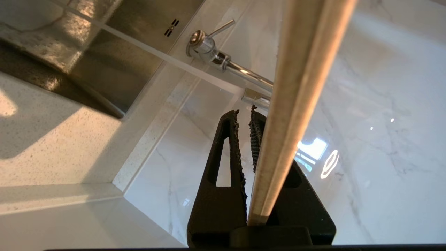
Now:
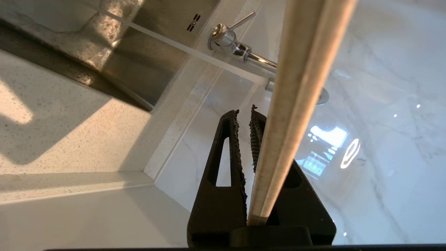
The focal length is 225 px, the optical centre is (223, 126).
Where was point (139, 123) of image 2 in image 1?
[108, 131]
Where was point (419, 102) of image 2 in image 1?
[393, 117]
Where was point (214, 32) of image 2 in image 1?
[194, 39]
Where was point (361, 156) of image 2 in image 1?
[338, 170]
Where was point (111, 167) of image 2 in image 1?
[73, 179]
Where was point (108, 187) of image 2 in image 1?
[67, 202]
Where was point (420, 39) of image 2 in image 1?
[394, 56]
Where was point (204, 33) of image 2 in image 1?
[182, 40]
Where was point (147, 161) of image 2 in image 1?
[116, 172]
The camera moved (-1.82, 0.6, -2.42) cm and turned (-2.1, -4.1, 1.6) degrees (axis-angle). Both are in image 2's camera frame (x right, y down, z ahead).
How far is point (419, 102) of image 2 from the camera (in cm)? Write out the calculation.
In image 1: (393, 117)
Lens distortion: small
Without the rotation = (393, 117) rotated by (2.1, 4.1, -1.6) degrees = (420, 103)
Parallax in x = 420 − 419 = 1 px, too small to triangulate
Depth by eye ≈ 52.2 cm
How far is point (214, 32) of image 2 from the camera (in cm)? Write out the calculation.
In image 1: (194, 39)
Lens distortion: small
Without the rotation = (194, 39) rotated by (2.1, 4.1, -1.6) degrees = (207, 31)
Parallax in x = 207 − 214 = -7 px, too small to triangulate
Depth by eye ≈ 55.1 cm
